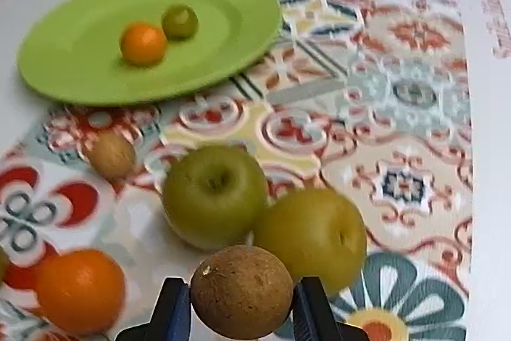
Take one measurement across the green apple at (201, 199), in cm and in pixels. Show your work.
Actual span ≈ 4.7 cm
Endpoints: (163, 210), (266, 182)
Span in the image = √((266 − 163)² + (210 − 182)²) = 107 px
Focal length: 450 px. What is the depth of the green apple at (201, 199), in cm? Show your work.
Distance = focal length × actual span / span in the image = 450 × 4.7 / 107 = 19.8 cm
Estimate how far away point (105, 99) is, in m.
0.273
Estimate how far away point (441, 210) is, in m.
0.227
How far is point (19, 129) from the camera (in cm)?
29.1
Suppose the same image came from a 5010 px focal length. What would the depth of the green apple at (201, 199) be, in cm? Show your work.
Distance = focal length × actual span / span in the image = 5010 × 4.7 / 107 = 220.1 cm
